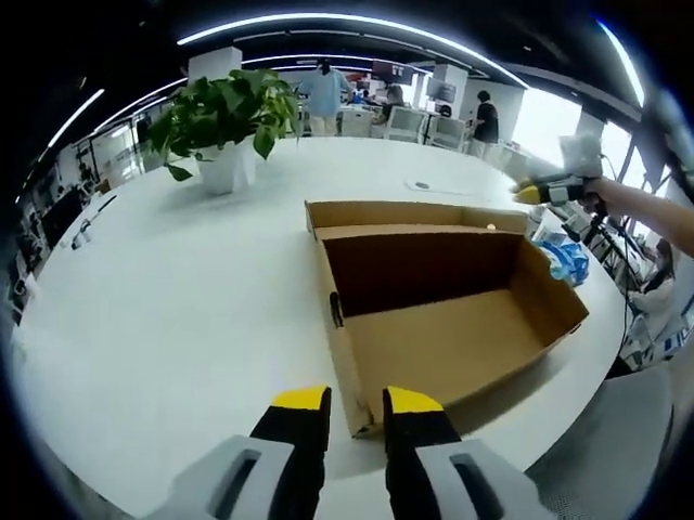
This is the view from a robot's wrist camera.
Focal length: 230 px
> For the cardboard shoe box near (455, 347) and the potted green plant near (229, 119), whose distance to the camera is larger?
the potted green plant
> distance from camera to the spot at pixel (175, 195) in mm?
440 mm
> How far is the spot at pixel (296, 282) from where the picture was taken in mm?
278 mm
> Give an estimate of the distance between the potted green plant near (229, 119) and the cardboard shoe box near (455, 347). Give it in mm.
507 mm
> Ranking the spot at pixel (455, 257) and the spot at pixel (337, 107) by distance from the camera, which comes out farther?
the spot at pixel (337, 107)
